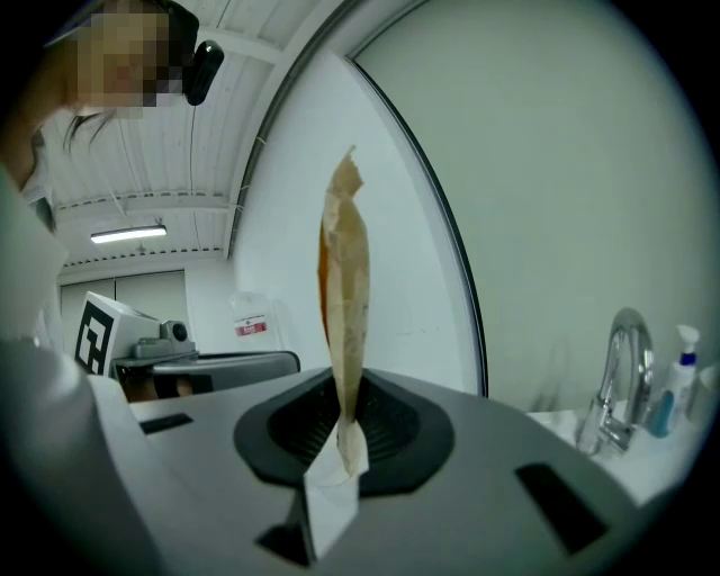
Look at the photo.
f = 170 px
**Question:** distance from camera to the spot at pixel (215, 318)? In m, please.
**Answer:** 2.84 meters

**Question:** Find the distance between the spot at pixel (234, 284) and the camera. In m, please.
**Answer:** 3.19 meters

**Question:** I'd like the distance from the camera to the spot at pixel (399, 195). In m, please.
**Answer:** 0.36 meters

**Question:** What depth would a depth sensor at the camera report for the spot at pixel (258, 207)? In m, please.
**Answer:** 1.30 meters

**Question:** Can you measure the spot at pixel (378, 192) to the spot at pixel (234, 284)? In m, please.
**Answer:** 3.87 meters

